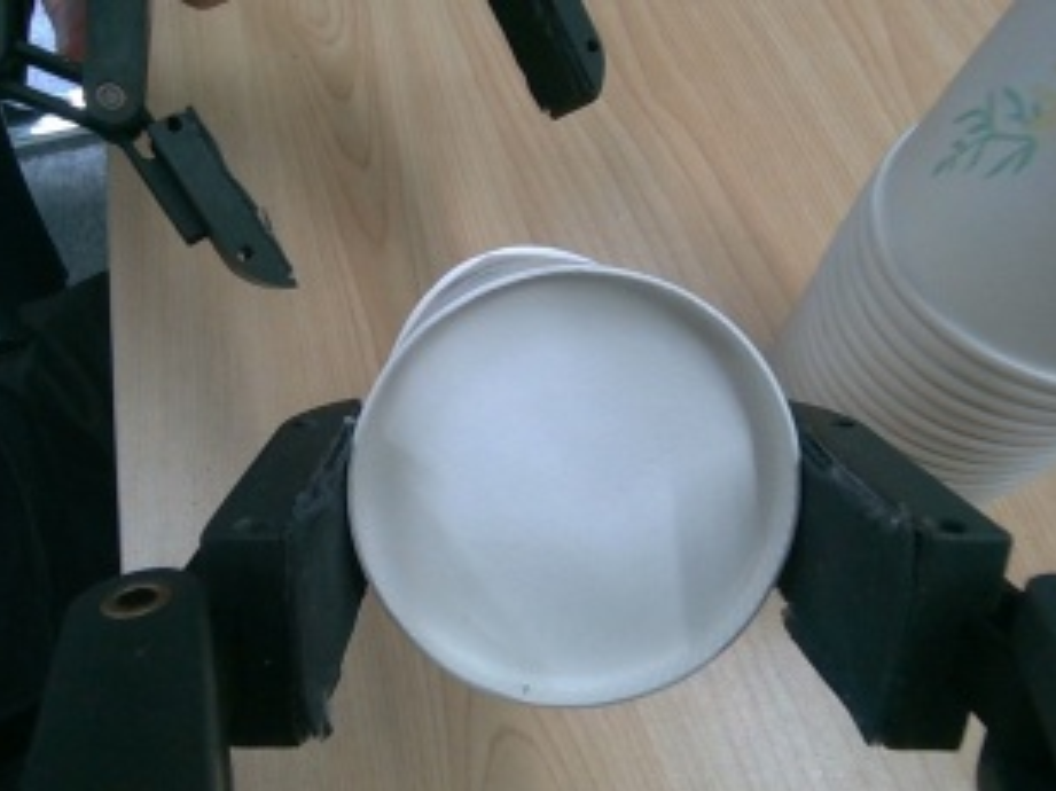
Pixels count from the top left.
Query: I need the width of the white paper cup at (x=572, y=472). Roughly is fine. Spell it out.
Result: five centimetres
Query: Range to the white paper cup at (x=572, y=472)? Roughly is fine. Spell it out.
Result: nine centimetres
